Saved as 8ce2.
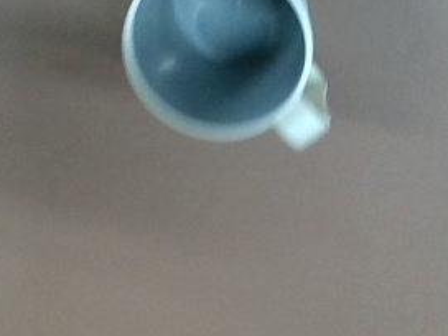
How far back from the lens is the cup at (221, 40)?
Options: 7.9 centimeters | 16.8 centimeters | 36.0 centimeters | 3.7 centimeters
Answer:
36.0 centimeters
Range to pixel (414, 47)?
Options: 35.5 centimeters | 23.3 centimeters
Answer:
35.5 centimeters
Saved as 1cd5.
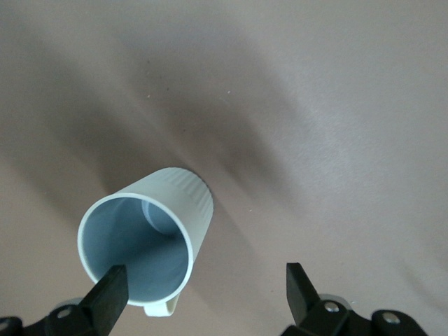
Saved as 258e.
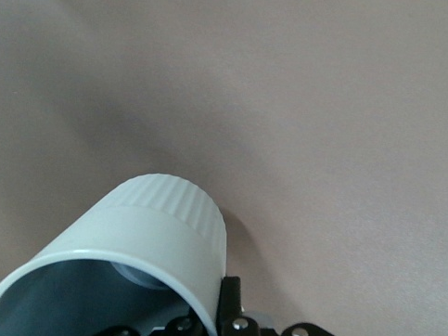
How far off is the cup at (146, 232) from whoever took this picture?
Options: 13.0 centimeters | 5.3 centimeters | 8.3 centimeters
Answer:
13.0 centimeters
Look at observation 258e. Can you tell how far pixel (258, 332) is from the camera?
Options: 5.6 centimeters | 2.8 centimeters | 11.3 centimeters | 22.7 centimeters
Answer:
11.3 centimeters
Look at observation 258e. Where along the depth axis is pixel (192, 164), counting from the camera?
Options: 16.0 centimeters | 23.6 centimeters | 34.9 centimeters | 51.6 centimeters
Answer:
23.6 centimeters
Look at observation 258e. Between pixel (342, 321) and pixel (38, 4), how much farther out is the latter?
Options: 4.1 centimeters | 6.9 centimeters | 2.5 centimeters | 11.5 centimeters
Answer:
4.1 centimeters
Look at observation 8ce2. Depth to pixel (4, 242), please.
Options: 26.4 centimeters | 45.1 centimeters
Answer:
45.1 centimeters
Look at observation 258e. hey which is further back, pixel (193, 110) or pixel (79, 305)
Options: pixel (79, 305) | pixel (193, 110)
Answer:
pixel (193, 110)
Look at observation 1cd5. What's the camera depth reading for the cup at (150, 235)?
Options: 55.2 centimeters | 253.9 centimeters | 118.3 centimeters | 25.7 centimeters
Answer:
25.7 centimeters
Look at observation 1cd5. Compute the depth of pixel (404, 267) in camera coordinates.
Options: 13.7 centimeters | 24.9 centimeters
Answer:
24.9 centimeters
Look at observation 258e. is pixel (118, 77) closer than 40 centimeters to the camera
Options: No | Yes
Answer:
Yes
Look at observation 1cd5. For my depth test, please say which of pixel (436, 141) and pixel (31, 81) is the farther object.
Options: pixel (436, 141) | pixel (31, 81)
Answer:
pixel (31, 81)
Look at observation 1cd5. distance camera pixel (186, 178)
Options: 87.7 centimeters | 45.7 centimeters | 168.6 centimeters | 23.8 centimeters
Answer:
23.8 centimeters
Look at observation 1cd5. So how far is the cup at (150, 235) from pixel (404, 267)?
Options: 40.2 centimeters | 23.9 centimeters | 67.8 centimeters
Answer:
23.9 centimeters
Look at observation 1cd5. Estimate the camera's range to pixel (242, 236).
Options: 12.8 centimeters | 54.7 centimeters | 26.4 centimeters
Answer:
26.4 centimeters
